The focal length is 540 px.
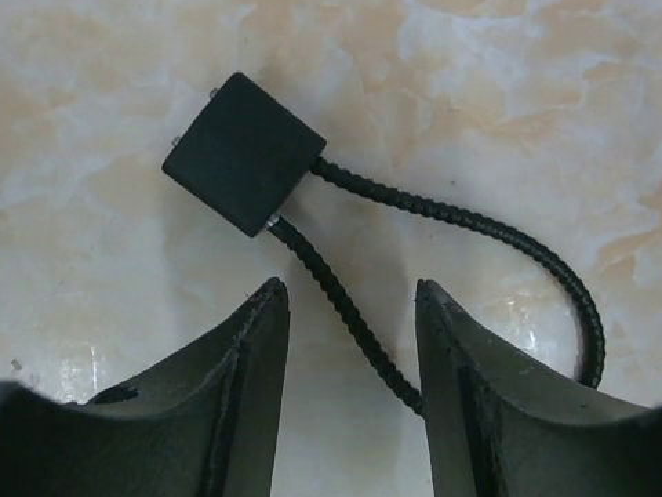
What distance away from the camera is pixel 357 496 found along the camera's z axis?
0.524 feet

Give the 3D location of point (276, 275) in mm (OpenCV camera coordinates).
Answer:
(-16, 8, 158)

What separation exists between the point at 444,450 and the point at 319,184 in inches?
3.25

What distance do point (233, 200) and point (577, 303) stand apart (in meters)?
0.104

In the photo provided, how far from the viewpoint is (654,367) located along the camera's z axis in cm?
16.1

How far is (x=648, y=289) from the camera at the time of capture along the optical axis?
0.160 m

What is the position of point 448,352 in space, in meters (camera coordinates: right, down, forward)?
(0.021, 0.019, 0.098)

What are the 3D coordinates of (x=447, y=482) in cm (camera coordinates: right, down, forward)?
(2.2, 4.3, 10.0)

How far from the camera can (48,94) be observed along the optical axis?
155mm

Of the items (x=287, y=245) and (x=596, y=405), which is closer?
(x=596, y=405)

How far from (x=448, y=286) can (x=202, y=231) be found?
7.4 cm

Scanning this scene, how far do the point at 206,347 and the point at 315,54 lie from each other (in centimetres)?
9.6

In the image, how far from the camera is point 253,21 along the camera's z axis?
15.6cm

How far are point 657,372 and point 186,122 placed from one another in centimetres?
15.9

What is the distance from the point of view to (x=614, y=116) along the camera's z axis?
0.521 ft

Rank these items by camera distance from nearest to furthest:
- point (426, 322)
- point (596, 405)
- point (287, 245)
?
point (596, 405) → point (426, 322) → point (287, 245)

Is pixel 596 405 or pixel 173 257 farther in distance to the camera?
pixel 173 257

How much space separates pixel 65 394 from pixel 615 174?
17.5 centimetres

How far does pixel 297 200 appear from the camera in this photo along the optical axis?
0.157 metres

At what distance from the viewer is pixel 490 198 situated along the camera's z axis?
0.520 ft

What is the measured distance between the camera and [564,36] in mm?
158

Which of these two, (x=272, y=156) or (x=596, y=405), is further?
(x=272, y=156)

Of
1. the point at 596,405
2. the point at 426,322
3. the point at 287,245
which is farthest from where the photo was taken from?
the point at 287,245
